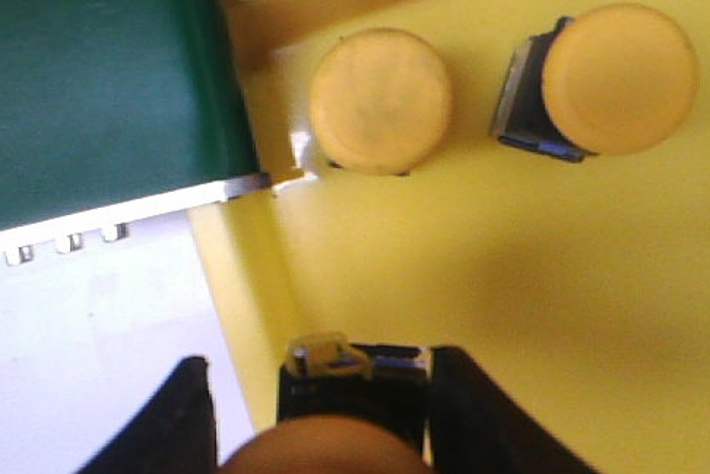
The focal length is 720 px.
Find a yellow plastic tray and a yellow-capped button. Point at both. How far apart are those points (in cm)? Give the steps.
Yellow plastic tray: at (614, 287), depth ≈ 25.9 cm
Yellow-capped button: at (620, 82), depth ≈ 18.2 cm
Offset in the image plane ≈ 6.7 cm
Depth offset = 25.9 - 18.2 = 7.7 cm
Straight-line distance = sqrt(offset in the image plane^2 + depth offset^2) = sqrt(6.7^2 + 7.7^2) = 10.2 cm
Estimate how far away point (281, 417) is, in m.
0.11
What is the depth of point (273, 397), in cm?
23.9
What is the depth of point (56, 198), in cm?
19.8
